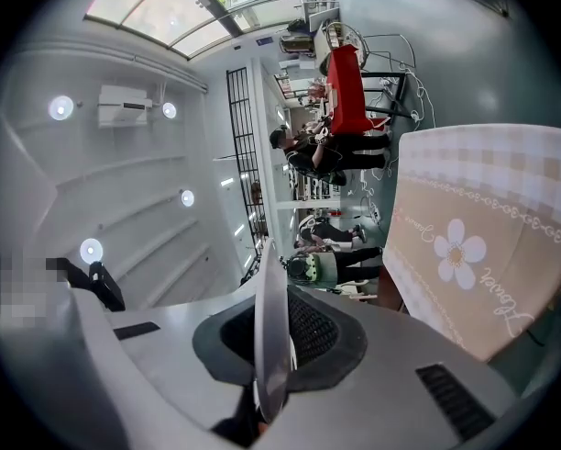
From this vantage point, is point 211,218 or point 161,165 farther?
point 211,218

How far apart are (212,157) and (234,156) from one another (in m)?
1.014

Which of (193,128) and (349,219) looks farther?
(193,128)

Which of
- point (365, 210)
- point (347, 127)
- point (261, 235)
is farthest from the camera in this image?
point (261, 235)

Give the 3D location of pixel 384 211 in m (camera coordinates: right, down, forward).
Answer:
(1.471, -0.175, 1.666)

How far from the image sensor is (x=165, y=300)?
3701 mm

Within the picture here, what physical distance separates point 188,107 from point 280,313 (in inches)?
261.77

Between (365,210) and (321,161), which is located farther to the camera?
(365,210)

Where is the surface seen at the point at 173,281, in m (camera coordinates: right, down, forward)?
(-3.744, 2.011, 4.017)

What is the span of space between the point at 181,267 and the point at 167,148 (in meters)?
4.183

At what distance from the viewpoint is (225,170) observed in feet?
16.870

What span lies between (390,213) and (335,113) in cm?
138.6

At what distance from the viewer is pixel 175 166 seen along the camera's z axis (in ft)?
12.789

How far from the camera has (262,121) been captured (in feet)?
12.660

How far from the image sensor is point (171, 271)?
4059 millimetres

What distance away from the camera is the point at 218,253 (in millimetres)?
6013

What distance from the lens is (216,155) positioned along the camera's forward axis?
4847mm

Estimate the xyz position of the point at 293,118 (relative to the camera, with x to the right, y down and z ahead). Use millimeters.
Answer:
(541, -4473, 4916)

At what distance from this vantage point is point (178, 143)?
149.54 inches

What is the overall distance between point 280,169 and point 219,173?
98.23 inches

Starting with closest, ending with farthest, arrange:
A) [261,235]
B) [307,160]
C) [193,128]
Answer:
[307,160]
[193,128]
[261,235]

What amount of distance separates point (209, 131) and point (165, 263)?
502.8 centimetres

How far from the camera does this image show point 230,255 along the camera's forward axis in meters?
6.434
